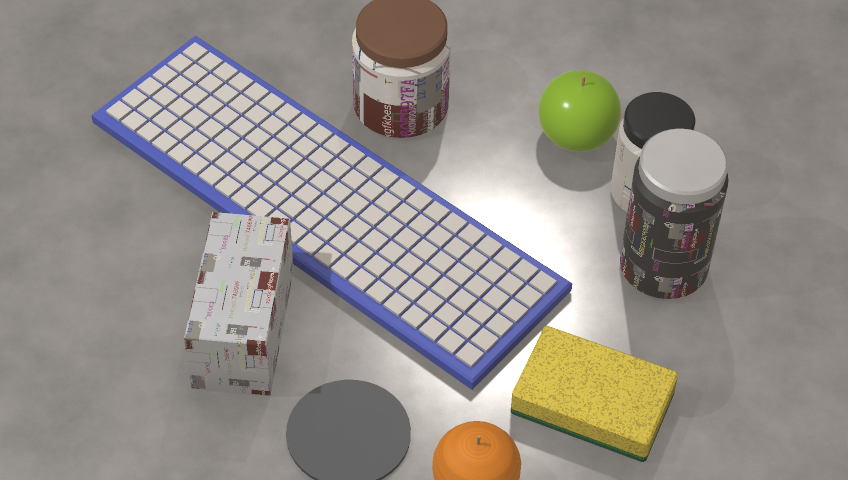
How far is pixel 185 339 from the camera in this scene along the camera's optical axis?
1.41m

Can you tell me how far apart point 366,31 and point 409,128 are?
100 millimetres

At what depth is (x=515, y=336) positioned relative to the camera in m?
1.48

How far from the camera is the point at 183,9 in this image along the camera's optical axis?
67.87 inches

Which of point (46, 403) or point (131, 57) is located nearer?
point (46, 403)

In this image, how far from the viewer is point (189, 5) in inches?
68.00

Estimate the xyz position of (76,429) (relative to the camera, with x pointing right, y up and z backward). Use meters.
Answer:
(-0.271, -0.148, -1.436)

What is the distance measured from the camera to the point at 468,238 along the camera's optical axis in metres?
1.54

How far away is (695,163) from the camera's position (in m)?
1.43

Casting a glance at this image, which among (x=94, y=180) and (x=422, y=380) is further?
(x=94, y=180)

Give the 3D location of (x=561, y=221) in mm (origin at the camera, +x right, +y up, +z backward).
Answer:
(117, 16, -1573)

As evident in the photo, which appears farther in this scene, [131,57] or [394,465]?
[131,57]

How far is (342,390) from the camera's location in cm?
145.8

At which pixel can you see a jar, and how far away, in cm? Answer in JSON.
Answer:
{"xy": [674, 213], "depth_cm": 143.0}

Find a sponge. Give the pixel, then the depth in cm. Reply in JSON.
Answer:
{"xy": [594, 393], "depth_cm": 143.0}

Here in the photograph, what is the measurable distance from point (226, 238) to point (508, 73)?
351 millimetres

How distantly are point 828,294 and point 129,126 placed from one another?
0.62 meters

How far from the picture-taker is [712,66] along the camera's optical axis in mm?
1689

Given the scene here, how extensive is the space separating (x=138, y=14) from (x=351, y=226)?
1.100 ft
